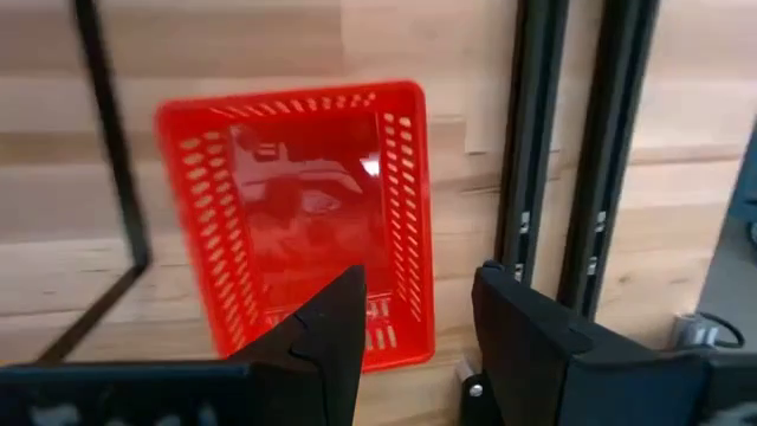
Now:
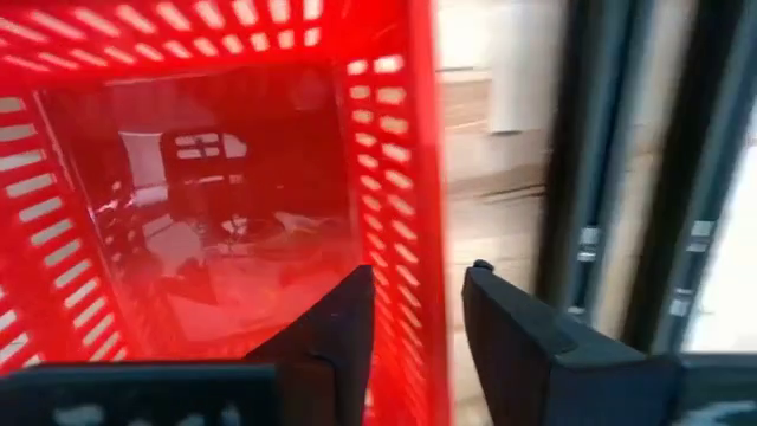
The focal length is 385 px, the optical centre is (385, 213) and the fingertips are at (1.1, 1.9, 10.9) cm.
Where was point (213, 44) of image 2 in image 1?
[315, 105]
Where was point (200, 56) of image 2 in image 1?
[309, 110]
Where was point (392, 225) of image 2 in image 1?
[405, 214]
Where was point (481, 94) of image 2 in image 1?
[460, 130]
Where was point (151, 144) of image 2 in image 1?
[277, 154]
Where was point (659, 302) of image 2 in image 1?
[579, 269]
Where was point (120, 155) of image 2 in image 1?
[260, 159]
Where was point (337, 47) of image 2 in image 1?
[378, 107]
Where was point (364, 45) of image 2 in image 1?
[392, 109]
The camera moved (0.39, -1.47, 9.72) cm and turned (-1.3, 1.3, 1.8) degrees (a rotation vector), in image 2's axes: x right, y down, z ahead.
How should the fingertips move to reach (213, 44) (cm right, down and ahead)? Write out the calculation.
Same point in image 1: (315, 105)
Lens distortion: small
With the camera's turn undone = (315, 105) rotated by (1.3, -1.3, -1.8) degrees = (302, 97)
Parallax in x = 302 - 213 = 89 px
Pixels from centre = 302 - 385 = -83 px
Depth = (focal length · move right - pixels from centre · move ahead) / parallax = (385 · 0.39 - (-83) · 9.72) / 89 = (150.15 - (-806.76)) / 89 = 956.91 / 89 = 10.8 cm
Right of the camera = (x - centre x) · depth / focal length = (213 - 385) · 10.8 / 385 = -4.8 cm
Down from the camera = (y - centre y) · depth / focal length = (44 - 213) · 10.8 / 385 = -4.7 cm
Offset = (right, down, depth) - fingertips = (-4.8, -4.7, 10.8) - (1.1, 1.9, 10.9) = (-5.9, -6.6, -0.1) cm
Between the fingers? no
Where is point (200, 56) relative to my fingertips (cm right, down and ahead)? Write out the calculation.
Same point in image 1: (309, 110)
Lens distortion: small
With the camera's turn undone = (309, 110) rotated by (1.3, -1.3, -1.8) degrees = (296, 103)
Parallax in x = 296 - 200 = 96 px
Pixels from centre = 296 - 385 = -89 px
Depth = (focal length · move right - pixels from centre · move ahead) / parallax = (385 · 0.39 - (-89) · 9.72) / 96 = (150.15 - (-865.08)) / 96 = 1015.23 / 96 = 10.6 cm
Right of the camera = (x - centre x) · depth / focal length = (200 - 385) · 10.6 / 385 = -5.1 cm
Down from the camera = (y - centre y) · depth / focal length = (56 - 213) · 10.6 / 385 = -4.3 cm
Offset = (right, down, depth) - fingertips = (-5.1, -4.3, 10.6) - (1.1, 1.9, 10.9) = (-6.2, -6.2, -0.3) cm
Between the fingers? no
